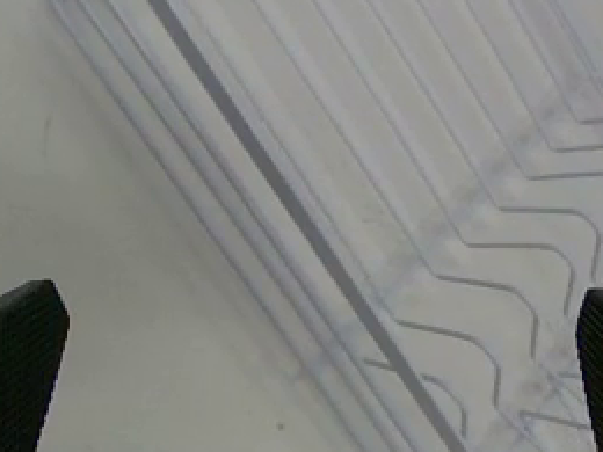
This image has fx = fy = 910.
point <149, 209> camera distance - 0.38 metres.
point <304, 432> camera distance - 0.41 metres.
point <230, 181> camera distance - 0.40 metres.
